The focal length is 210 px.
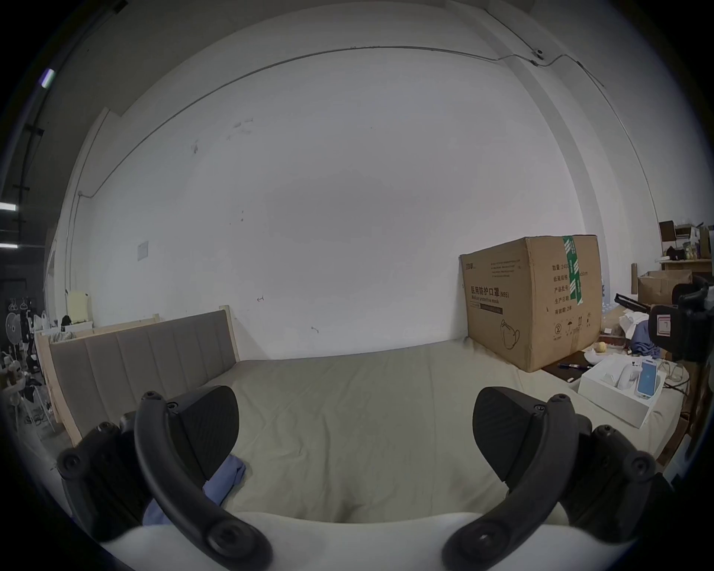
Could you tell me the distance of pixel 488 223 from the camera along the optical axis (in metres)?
1.16

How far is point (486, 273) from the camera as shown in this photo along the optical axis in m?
0.88

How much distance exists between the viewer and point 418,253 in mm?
1192

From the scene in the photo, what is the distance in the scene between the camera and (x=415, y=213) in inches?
46.73

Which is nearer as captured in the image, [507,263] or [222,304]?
[507,263]

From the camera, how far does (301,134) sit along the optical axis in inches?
47.81

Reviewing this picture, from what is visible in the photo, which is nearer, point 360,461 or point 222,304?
point 360,461

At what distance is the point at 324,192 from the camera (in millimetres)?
1213

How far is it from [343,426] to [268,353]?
90.4 centimetres

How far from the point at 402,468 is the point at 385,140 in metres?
1.61

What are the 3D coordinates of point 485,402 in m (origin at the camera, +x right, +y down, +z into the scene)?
(0.058, 0.053, 0.075)

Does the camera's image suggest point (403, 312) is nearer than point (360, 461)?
No

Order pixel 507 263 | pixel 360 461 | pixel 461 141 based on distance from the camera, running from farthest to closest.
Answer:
pixel 461 141 → pixel 507 263 → pixel 360 461

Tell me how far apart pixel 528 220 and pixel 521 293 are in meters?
0.96

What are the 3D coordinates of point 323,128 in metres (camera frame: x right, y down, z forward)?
(-0.239, -1.109, 1.205)

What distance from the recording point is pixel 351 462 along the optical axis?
0.37 metres

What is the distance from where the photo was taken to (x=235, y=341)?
1250 millimetres

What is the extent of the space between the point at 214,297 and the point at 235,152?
1.12 m

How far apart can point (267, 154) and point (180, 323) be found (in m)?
1.23

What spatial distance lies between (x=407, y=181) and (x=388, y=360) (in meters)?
1.05

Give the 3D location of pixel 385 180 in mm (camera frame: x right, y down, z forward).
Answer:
(173, -651, 1191)

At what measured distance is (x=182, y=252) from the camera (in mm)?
1270

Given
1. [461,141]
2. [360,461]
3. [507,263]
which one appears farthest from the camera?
[461,141]
